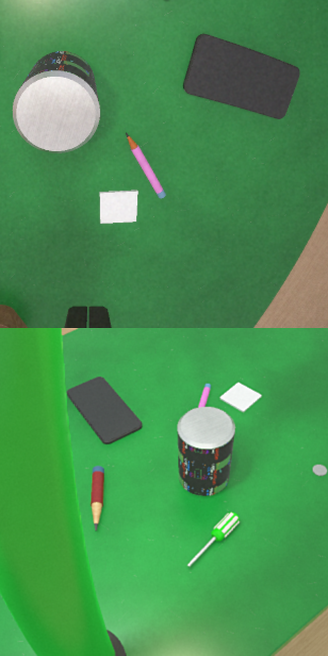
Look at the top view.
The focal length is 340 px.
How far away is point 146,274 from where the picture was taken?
1.735 feet

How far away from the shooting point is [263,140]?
457mm

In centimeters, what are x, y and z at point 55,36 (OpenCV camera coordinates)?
(-11.2, -13.8, 33.6)

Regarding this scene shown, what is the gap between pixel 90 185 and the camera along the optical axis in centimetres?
43.1

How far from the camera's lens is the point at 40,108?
262mm

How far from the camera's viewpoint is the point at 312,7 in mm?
386

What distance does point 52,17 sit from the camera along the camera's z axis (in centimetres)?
32.6

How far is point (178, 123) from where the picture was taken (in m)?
0.417

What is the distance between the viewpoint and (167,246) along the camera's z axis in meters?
0.509

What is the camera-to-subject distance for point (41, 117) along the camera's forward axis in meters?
0.265
